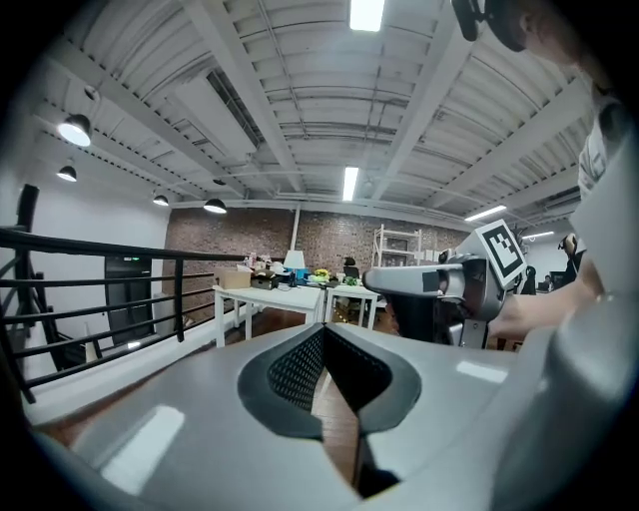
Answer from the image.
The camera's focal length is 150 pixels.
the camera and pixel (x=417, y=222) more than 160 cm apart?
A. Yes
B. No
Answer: A. Yes
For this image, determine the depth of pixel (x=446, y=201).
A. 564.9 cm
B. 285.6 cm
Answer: B. 285.6 cm
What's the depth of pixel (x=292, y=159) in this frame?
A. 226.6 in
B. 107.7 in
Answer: B. 107.7 in
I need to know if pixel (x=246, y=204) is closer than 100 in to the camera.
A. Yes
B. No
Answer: B. No
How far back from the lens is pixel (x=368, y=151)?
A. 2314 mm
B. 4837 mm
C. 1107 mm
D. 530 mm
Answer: A. 2314 mm
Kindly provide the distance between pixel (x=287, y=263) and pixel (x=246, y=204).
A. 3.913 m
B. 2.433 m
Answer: A. 3.913 m
